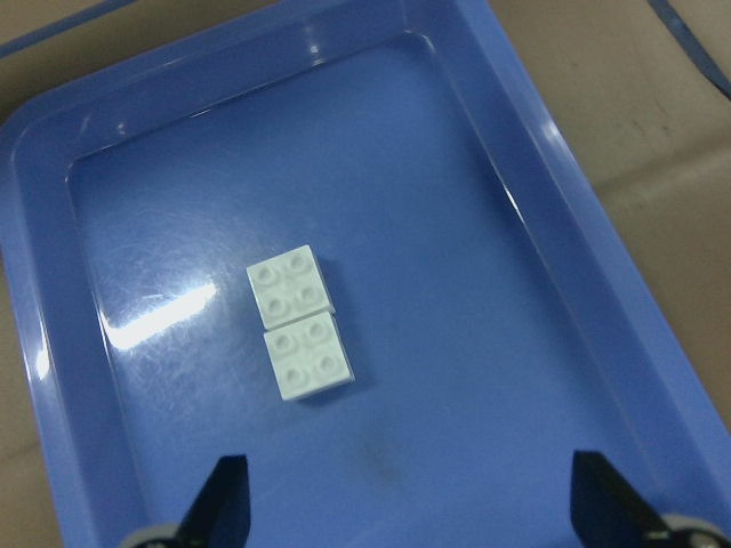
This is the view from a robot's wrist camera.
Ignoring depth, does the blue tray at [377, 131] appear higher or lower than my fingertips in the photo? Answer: higher
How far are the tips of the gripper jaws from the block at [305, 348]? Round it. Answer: 9 centimeters
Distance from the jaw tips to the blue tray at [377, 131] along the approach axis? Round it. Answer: 14 centimeters
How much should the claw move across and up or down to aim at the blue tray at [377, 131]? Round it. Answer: 1 centimeter to the left, 12 centimeters up
